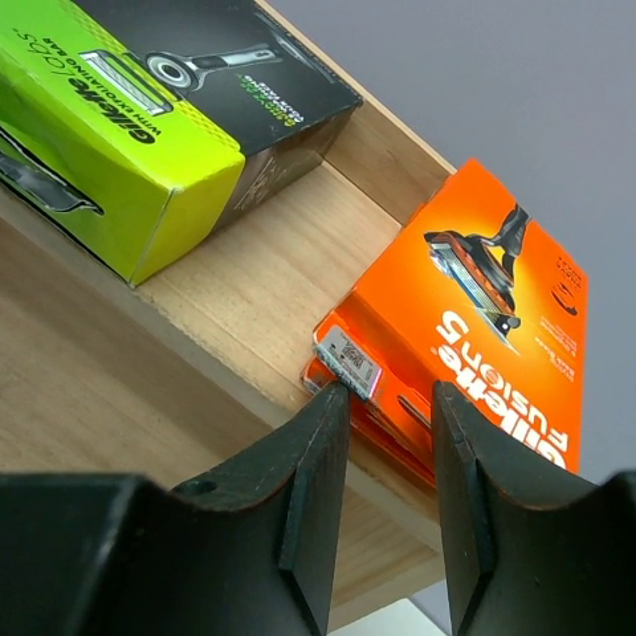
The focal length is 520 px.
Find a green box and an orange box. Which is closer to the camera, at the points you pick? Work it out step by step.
Green box: pixel (145, 119), depth ≈ 18.7 cm
Orange box: pixel (475, 301), depth ≈ 20.8 cm
Comparison: 18.7 < 20.8
Closer: green box
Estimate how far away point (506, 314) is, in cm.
21.6
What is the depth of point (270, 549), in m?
0.06
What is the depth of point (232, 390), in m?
0.22
